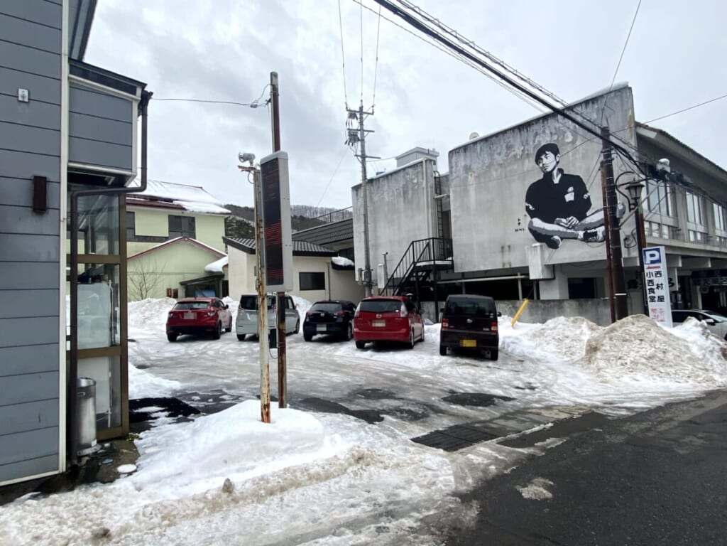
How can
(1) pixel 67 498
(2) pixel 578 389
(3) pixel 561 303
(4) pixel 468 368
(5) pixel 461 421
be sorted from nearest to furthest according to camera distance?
(1) pixel 67 498, (5) pixel 461 421, (2) pixel 578 389, (4) pixel 468 368, (3) pixel 561 303

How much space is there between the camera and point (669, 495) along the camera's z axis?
13.3 ft

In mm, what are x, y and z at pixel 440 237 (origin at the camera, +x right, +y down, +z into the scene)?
(3856, -1795, 22953)

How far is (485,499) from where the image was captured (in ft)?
13.2

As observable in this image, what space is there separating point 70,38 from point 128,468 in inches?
246

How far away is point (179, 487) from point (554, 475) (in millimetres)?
3582

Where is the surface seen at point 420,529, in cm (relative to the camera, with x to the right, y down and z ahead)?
(44, 196, 350)

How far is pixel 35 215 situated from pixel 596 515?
5.69 meters

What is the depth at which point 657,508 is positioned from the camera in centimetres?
379

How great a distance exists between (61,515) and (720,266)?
97.8 ft

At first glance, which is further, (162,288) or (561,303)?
(162,288)

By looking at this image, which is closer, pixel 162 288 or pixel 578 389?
pixel 578 389

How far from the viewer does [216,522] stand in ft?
12.0

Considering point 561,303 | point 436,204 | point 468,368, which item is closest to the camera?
point 468,368

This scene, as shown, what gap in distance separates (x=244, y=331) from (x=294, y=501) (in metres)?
12.8

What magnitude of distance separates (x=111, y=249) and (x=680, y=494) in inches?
254

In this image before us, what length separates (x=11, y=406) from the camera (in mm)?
4211

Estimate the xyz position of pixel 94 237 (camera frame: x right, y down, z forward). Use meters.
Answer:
(-3.28, -0.43, 5.57)

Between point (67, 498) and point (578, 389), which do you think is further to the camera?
point (578, 389)

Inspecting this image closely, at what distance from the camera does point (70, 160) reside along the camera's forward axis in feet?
15.8

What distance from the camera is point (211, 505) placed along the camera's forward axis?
12.8 ft

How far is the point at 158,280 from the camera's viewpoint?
99.0 ft

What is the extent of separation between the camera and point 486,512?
3.76 metres
